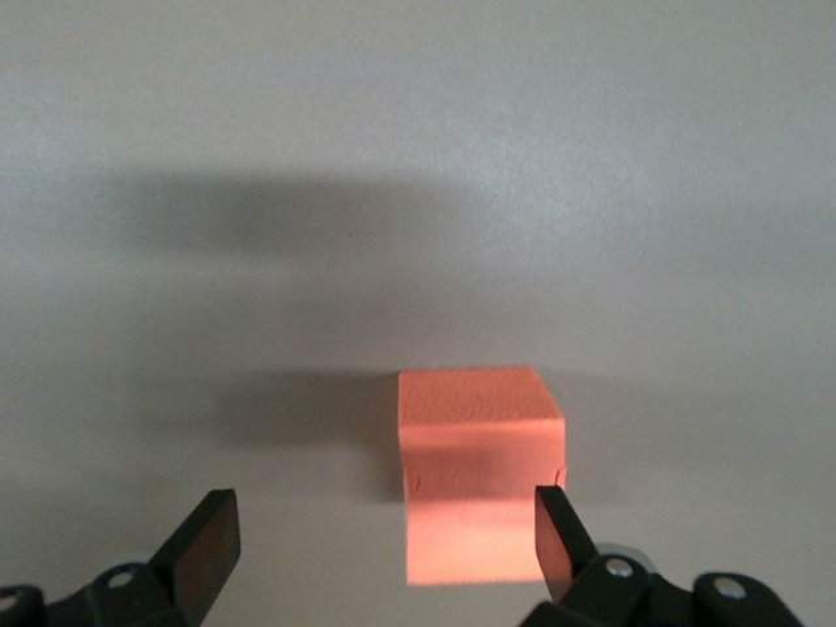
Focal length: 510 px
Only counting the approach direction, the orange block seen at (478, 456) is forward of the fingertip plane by 1 cm.
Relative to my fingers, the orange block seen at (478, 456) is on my right.
